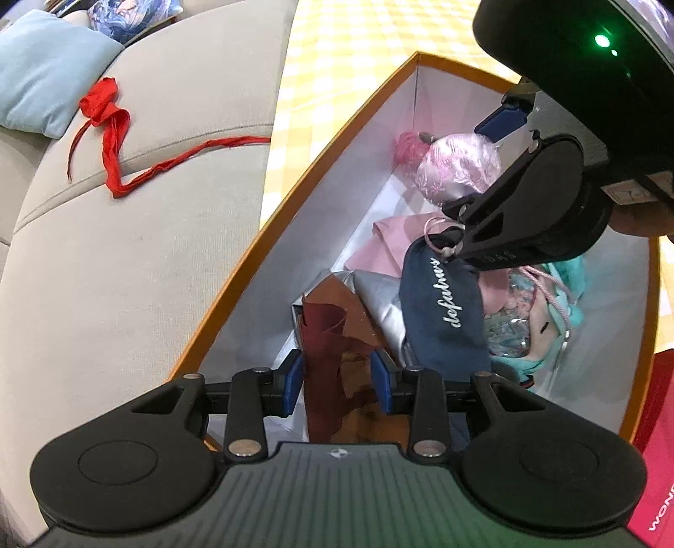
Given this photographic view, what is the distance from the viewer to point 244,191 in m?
0.31

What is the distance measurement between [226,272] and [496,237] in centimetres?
22.7

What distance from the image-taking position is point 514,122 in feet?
0.50

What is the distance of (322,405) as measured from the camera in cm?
15.5

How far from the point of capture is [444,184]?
0.19 m

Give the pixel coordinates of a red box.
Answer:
[657,442]

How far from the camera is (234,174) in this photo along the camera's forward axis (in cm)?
32.7

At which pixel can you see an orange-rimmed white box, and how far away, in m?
(335,189), 0.196 m

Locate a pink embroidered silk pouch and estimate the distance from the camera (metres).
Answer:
(458, 168), 0.184 metres

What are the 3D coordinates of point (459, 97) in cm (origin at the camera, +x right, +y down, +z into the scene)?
(10.2, -15.4, 21.6)

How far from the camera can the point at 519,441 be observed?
55 millimetres

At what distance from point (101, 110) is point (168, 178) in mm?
274

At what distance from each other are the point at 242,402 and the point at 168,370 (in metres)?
0.20

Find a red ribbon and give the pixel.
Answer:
(113, 126)

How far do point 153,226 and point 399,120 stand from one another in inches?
10.66

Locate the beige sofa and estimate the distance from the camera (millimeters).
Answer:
[126, 252], 289 millimeters

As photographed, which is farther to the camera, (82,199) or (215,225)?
(82,199)

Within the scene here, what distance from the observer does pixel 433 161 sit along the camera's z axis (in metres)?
0.19

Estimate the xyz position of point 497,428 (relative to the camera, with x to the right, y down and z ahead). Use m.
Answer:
(0.038, 0.035, 0.061)

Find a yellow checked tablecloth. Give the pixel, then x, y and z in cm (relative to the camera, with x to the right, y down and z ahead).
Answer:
(345, 49), at (1.3, -36.2, 39.5)

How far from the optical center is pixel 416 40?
0.40m

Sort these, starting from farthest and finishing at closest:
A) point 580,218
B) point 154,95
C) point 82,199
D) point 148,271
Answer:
point 154,95 > point 82,199 > point 148,271 > point 580,218

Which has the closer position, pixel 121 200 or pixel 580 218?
pixel 580 218
